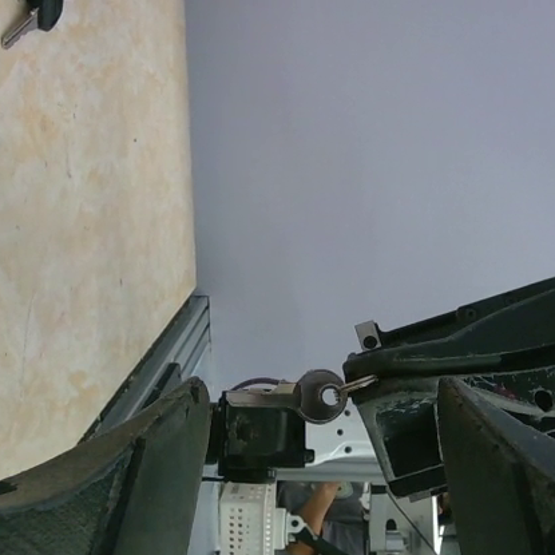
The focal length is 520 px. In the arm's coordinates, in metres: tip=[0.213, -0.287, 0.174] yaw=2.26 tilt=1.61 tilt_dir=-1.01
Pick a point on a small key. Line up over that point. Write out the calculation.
Small key: pixel (34, 20)
Spot straight below the gripper: (324, 388)
Offset right in the image ~ -0.231 m
Offset up in the image ~ 0.009 m
Image right, in the arm's axes = (cos(yaw), sin(yaw)) = (cos(2.26), sin(2.26)) = (-0.636, 0.772)
Image up, in the arm's axes = (-sin(yaw), cos(yaw)) = (-0.772, -0.636)
Move = offset right * image right + offset up * image up = -0.231 * (-0.636, 0.772) + 0.009 * (-0.772, -0.636) = (0.140, -0.184) m
Goal = tip + move = (0.213, -0.287) + (0.140, -0.184) = (0.353, -0.471) m
Distance to move = sqrt(0.140**2 + (-0.184)**2) = 0.231 m
Lined up already (within 0.02 m)? 0.231 >= 0.02, so no
